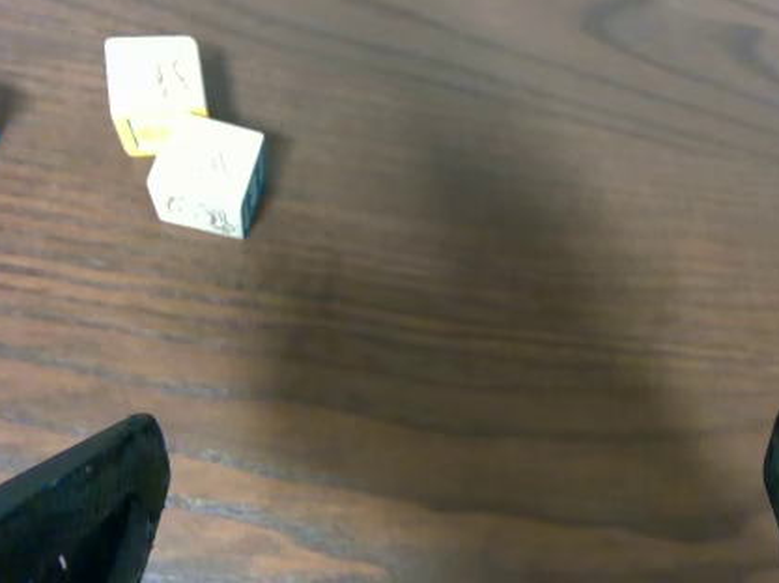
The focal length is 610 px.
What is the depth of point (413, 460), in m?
0.21
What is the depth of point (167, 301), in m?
0.21
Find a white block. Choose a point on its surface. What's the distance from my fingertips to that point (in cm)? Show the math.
Where the fingertips would meet: at (452, 467), depth ≈ 9.5 cm
White block: at (208, 169), depth ≈ 20.0 cm
Forward = object depth − fingertip depth = 20.0 − 9.5 = 10.5 cm
Right of the fingertips ≈ -8.1 cm
Down from the fingertips ≈ -6.0 cm
Total distance = √(forward² + right² + down²) = √(10.5² + (-8.1)² + (-6.0)²) = 14.6 cm
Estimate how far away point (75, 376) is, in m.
0.19
